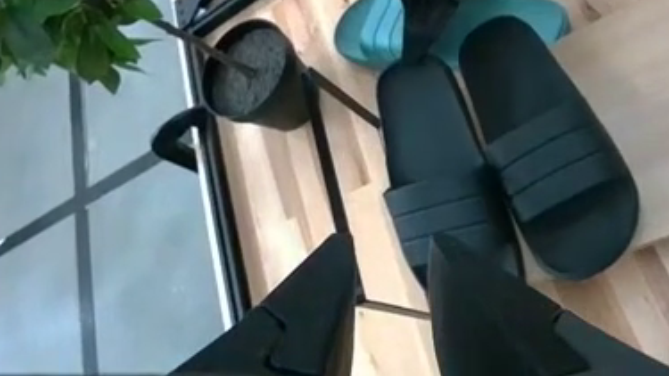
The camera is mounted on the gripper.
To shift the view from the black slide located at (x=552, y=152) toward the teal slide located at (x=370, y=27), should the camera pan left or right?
left

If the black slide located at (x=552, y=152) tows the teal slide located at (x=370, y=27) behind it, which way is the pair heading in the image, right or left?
right

